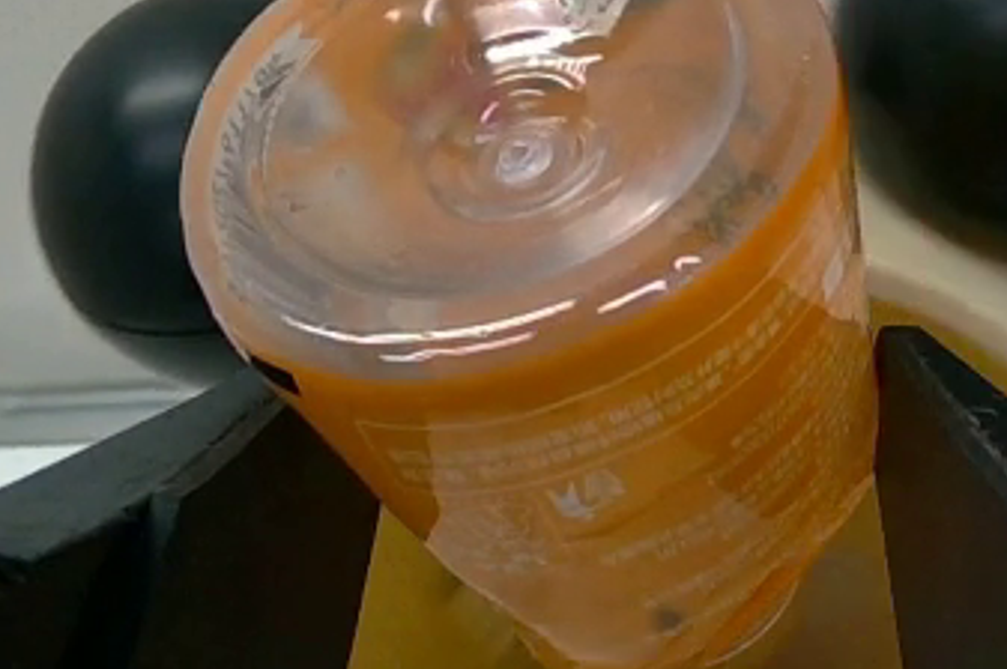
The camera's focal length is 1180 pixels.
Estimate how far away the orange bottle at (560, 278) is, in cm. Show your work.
Physical span ≈ 6.0 cm
Edges: (358, 469), (826, 29)
Apparent span = √((826 − 358)² + (469 − 29)²) = 642 px
Depth = focal length × physical span / apparent span = 1180 × 6.0 / 642 = 11.0 cm
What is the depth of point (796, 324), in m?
0.11
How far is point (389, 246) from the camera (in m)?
0.10
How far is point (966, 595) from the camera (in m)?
0.10
